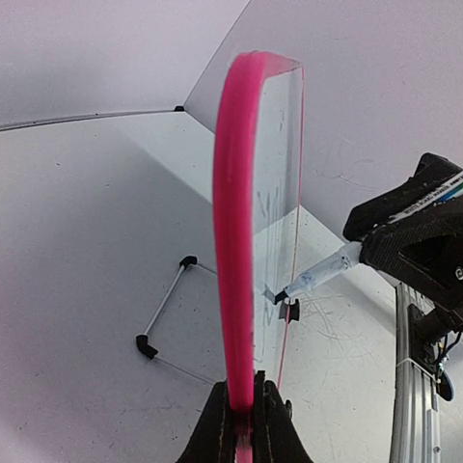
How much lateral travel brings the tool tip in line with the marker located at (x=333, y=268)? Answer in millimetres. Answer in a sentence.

It comes to 36 millimetres right.

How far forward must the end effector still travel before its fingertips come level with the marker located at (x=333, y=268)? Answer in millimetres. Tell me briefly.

52 millimetres more.

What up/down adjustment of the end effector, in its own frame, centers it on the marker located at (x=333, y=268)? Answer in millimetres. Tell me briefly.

Around 13 millimetres up, I think.

